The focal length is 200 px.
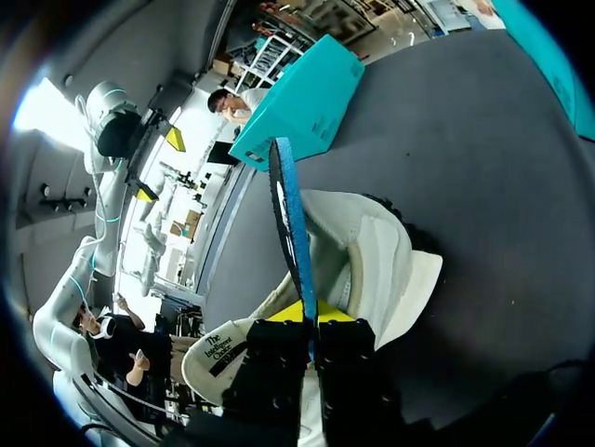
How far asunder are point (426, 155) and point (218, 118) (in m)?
5.00

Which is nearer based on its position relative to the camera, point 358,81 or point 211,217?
point 358,81

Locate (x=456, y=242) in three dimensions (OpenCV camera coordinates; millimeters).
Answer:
(120, 11, 131)

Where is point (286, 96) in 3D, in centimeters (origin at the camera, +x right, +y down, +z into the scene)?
(-4.3, -22.7, 27.7)

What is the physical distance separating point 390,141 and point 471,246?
17.6cm

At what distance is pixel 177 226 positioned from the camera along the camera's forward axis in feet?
11.66

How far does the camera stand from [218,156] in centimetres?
123.7

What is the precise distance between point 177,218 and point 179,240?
510 millimetres

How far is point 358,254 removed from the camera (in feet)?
0.32

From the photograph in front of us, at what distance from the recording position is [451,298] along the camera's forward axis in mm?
118

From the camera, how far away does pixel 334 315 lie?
3.64 inches

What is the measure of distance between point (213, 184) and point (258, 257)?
5.385ft

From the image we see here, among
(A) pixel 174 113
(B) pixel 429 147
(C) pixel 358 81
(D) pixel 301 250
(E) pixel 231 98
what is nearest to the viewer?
(D) pixel 301 250

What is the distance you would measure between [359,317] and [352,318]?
11mm

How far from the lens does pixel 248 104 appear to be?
4.086 feet

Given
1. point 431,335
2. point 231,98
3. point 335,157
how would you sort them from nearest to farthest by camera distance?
point 431,335
point 335,157
point 231,98

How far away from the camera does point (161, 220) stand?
1.74m

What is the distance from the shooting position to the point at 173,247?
11.938ft

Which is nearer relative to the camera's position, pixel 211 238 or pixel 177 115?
pixel 211 238

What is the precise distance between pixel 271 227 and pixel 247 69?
4.11 metres

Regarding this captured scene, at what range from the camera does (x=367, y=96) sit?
31.2 cm

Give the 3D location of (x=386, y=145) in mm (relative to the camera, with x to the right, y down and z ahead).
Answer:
(100, -113, 234)

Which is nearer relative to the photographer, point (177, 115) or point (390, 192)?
point (390, 192)
